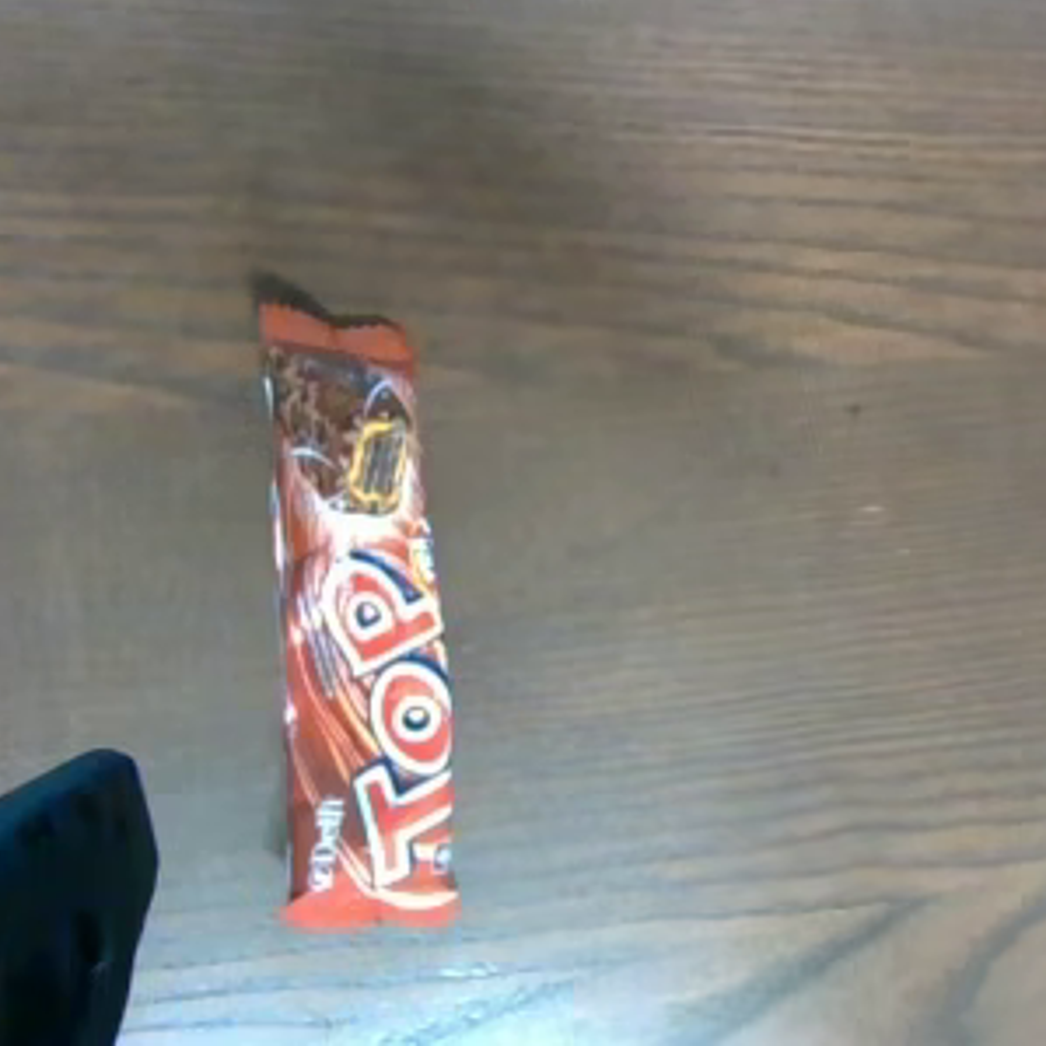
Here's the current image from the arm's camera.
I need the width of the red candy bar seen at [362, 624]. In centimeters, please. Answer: Around 4.4 cm across.
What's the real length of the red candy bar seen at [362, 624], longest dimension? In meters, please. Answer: It comes to about 0.175 m.
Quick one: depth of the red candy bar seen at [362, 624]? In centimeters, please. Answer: Around 32.2 cm.
